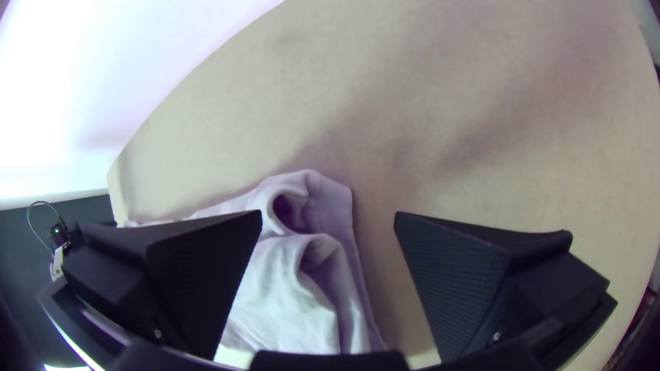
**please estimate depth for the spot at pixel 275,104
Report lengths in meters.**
approximately 0.169 m

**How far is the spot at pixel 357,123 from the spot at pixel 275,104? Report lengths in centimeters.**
approximately 6.5 cm

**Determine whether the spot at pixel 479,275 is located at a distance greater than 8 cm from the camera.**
no

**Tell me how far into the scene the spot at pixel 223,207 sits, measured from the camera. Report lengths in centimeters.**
approximately 19.3 cm

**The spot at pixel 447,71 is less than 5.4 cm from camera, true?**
no

